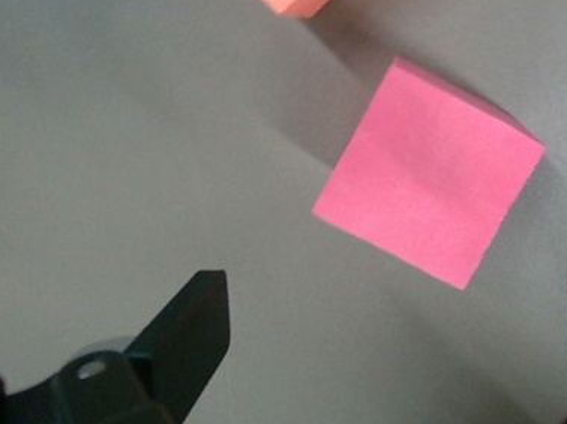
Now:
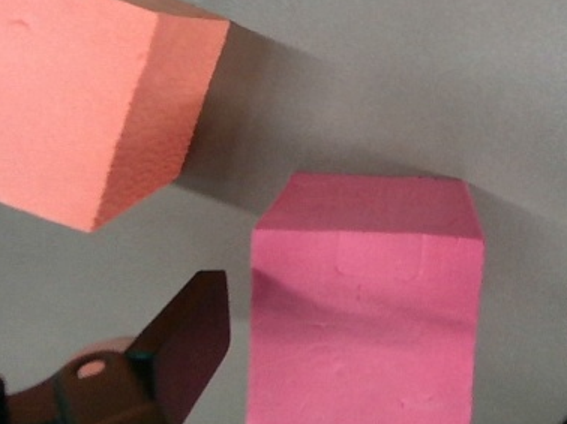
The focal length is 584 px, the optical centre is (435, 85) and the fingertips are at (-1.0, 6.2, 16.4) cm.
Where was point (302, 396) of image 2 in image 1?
[366, 199]
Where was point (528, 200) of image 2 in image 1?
[556, 158]
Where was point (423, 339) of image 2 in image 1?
[470, 199]
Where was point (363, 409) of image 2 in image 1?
[404, 230]
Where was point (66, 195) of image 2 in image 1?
out of view
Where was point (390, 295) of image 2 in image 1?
[463, 156]
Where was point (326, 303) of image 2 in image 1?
[416, 141]
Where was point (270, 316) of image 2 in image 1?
[375, 130]
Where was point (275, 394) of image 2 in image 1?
[347, 190]
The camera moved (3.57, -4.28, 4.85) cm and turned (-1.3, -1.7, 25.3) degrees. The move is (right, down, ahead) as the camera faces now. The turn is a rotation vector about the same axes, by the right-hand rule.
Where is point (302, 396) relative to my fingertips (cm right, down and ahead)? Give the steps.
Match in image 1: (366, 199)
Lens distortion: small
With the camera's turn undone = (366, 199) rotated by (1.3, 1.7, -25.3) degrees = (435, 200)
Parallax in y = 200 - 396 = -196 px
Pixels from centre = 200 - 85 = 115 px
Depth = (focal length × move down - pixels from centre × move ahead) / parallax = (584 × (-4.28) - 115 × 4.85) / (-196) = (-2499.52 - 557.75) / (-196) = -3057.27 / (-196) = 15.6 cm
Right of the camera = (x - centre x) × depth / focal length = (302 - 435) × 15.6 / 584 = -3.6 cm
Down from the camera = (y - centre y) × depth / focal length = (396 - 85) × 15.6 / 584 = 8.3 cm
Offset = (right, down, depth) - fingertips = (-3.6, 8.3, 15.6) - (-1.0, 6.2, 16.4) = (-2.6, 2.1, -0.8) cm
Would the fingertips close on that exact spot? no
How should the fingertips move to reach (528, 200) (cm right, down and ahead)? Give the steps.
Match in image 1: (556, 158)
Lens distortion: small
With the camera's turn undone = (556, 158) rotated by (1.3, 1.7, -25.3) degrees = (590, 83)
Parallax in y = 83 - 200 = -117 px
Pixels from centre = 83 - 85 = -2 px
Depth = (focal length × move down - pixels from centre × move ahead) / parallax = (584 × (-4.28) - (-2) × 4.85) / (-117) = (-2499.52 - (-9.7)) / (-117) = -2489.82 / (-117) = 21.3 cm
Right of the camera = (x - centre x) × depth / focal length = (528 - 435) × 21.3 / 584 = 3.4 cm
Down from the camera = (y - centre y) × depth / focal length = (200 - 85) × 21.3 / 584 = 4.2 cm
Offset = (right, down, depth) - fingertips = (3.4, 4.2, 21.3) - (-1.0, 6.2, 16.4) = (4.4, -2.0, 4.9) cm
Would the fingertips close on that exact spot? no
